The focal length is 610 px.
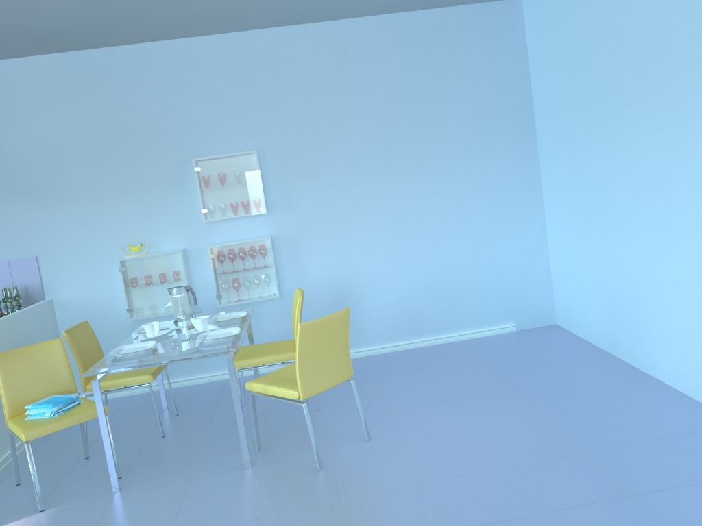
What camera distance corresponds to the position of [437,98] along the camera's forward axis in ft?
14.9

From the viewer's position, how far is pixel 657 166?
3047 mm

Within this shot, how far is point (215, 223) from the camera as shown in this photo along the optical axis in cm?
447

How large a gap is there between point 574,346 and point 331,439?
6.39ft

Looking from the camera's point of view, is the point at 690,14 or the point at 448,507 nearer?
the point at 448,507

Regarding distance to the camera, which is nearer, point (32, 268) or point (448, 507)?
point (448, 507)

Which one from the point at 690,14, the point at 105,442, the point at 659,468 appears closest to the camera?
the point at 659,468

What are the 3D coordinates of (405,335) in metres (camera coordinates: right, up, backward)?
(0.42, -0.56, -4.70)

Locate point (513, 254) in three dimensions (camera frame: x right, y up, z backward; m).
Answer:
(1.26, 0.07, -4.72)

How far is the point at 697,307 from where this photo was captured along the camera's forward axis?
2.88 meters

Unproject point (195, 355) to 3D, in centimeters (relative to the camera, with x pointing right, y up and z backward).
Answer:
(-74, -44, -291)

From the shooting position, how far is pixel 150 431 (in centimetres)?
368

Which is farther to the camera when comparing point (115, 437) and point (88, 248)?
point (88, 248)

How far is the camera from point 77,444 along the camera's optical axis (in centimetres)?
363

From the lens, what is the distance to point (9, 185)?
169 inches

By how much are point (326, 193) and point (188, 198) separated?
101cm

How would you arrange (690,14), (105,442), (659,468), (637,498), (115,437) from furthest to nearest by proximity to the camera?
(115,437) → (105,442) → (690,14) → (659,468) → (637,498)

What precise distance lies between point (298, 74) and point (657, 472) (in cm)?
339

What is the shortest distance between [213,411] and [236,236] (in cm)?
130

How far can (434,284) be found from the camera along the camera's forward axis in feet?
15.4

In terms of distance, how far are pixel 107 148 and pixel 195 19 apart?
3.70 ft

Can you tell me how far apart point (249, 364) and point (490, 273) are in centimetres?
211

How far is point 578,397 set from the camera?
3252mm
